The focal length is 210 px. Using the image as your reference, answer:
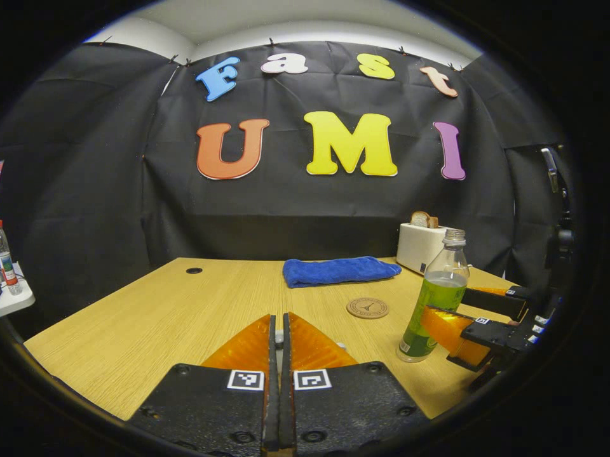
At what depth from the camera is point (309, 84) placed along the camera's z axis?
66.9 centimetres

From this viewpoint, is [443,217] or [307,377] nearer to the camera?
[307,377]

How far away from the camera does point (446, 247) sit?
0.19 meters

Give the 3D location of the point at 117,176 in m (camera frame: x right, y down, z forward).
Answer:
(-0.722, -0.244, 0.518)

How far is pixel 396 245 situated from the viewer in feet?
2.31

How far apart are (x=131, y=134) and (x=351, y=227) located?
1.01 m

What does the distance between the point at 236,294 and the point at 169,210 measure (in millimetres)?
552

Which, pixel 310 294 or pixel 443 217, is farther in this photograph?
pixel 443 217

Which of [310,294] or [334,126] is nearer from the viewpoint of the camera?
[310,294]

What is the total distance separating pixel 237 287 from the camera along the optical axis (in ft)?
1.53

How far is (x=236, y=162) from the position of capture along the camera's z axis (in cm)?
69.9

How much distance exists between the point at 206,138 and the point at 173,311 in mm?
750

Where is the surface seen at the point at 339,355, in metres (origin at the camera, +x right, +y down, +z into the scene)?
(0.021, 0.076, 0.087)

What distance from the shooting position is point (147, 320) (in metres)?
0.24

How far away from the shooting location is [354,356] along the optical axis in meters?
0.22

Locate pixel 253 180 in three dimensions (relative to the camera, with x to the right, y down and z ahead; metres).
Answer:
(-0.181, -0.198, 0.696)

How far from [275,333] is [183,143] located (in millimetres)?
900

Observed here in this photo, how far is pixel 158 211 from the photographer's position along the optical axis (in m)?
0.69

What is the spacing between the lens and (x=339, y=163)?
26.98 inches

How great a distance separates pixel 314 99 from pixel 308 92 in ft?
0.18

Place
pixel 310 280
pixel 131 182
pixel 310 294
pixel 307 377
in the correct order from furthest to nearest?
1. pixel 131 182
2. pixel 310 280
3. pixel 310 294
4. pixel 307 377

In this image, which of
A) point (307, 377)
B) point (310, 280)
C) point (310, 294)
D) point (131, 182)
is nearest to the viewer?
point (307, 377)

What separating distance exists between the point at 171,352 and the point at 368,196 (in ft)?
2.36
